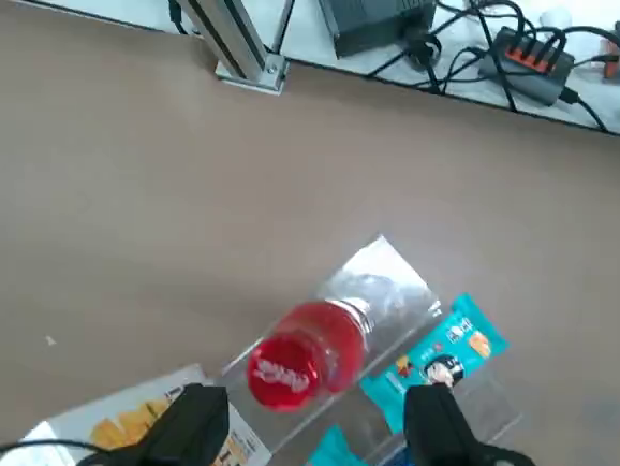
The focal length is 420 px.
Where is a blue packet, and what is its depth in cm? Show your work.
Location: (465, 340)
Edges: (377, 404), (487, 319)
Apparent size = √((487 - 377)² + (404 - 319)²) = 139 px
Actual size ≈ 11.9 cm
Distance from the camera = focal length · actual size / apparent size = 420 · 11.9 / 139 = 36.0 cm
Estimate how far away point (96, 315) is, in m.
0.51
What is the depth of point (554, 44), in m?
0.46
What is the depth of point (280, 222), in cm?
49.8
